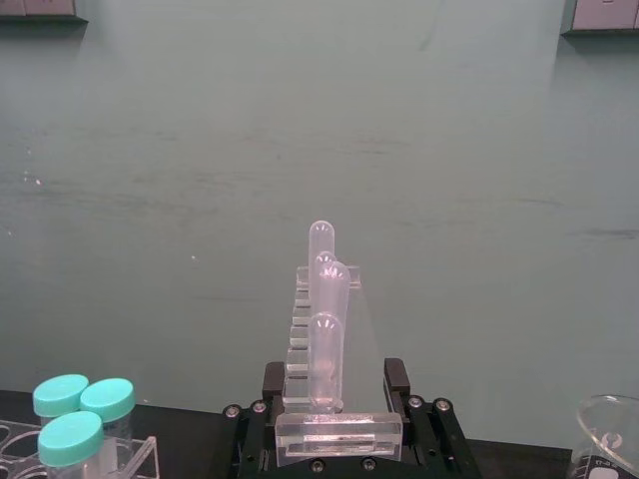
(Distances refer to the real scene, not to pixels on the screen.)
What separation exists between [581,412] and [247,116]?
63.0cm

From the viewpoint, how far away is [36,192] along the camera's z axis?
786 millimetres

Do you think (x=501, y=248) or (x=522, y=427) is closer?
(x=501, y=248)

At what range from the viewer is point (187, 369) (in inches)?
34.06

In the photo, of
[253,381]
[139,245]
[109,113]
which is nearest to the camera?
[109,113]

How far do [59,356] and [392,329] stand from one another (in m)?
0.75

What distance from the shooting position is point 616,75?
24.52 inches

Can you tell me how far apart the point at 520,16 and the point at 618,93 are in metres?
0.20

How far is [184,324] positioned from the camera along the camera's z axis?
83.4cm

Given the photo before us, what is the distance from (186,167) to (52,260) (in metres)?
0.37

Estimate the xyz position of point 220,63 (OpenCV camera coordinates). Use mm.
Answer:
(-171, -311, 683)

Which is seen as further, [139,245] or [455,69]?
[139,245]

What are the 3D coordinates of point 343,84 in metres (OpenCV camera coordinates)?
(0.044, -0.267, 0.668)

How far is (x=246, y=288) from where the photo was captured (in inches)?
31.41

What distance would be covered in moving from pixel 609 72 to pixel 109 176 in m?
0.90

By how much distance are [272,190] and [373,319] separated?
32.7 cm

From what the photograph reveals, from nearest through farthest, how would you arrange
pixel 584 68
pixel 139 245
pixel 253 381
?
pixel 584 68 < pixel 139 245 < pixel 253 381

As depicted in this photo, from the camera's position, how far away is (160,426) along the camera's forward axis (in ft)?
1.38

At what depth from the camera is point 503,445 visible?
40.3 cm

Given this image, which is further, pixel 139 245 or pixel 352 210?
pixel 139 245

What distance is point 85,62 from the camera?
712 mm

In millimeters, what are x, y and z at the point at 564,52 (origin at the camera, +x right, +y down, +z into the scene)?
(394, -302, 622)

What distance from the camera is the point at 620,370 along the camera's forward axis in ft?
2.50
